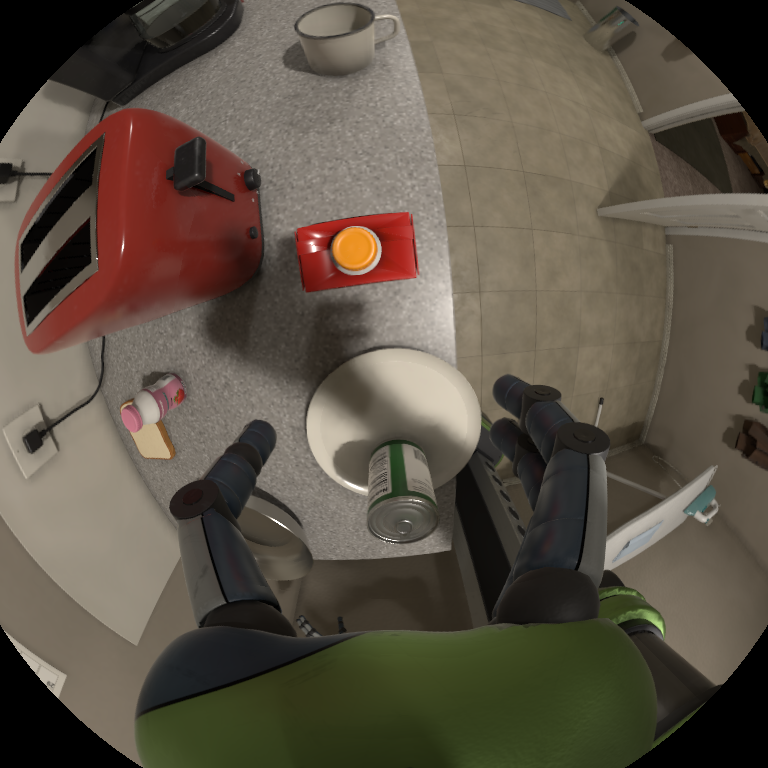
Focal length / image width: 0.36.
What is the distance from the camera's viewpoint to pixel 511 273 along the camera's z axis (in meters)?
1.105

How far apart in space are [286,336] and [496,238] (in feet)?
3.760

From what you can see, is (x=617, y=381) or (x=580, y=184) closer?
(x=580, y=184)

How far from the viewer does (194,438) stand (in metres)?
0.349

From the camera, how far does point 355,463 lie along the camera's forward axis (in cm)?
35.5

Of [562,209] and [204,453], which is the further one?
[562,209]

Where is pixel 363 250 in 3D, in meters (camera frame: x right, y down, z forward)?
(-0.012, -0.076, 0.143)

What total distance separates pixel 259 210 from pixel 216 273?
10.3cm

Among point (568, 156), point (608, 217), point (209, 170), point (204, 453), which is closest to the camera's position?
point (209, 170)

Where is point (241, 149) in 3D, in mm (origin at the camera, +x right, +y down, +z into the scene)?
(-169, -278, 207)

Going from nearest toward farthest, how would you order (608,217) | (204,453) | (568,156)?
(204,453), (568,156), (608,217)

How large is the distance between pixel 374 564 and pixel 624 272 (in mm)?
2117

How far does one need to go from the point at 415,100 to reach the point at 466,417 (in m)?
0.400

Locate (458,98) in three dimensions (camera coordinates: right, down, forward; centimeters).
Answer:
(35.9, -137.5, 76.0)

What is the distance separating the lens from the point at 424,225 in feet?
0.835

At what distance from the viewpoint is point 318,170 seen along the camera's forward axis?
227 mm

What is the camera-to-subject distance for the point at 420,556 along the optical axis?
115.3 cm

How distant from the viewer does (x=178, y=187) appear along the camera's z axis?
0.099m

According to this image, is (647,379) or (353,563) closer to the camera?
(353,563)

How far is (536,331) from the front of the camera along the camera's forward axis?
1.207 metres

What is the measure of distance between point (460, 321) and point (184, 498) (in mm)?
1241

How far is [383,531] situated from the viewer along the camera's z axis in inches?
10.25

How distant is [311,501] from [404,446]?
19.0cm
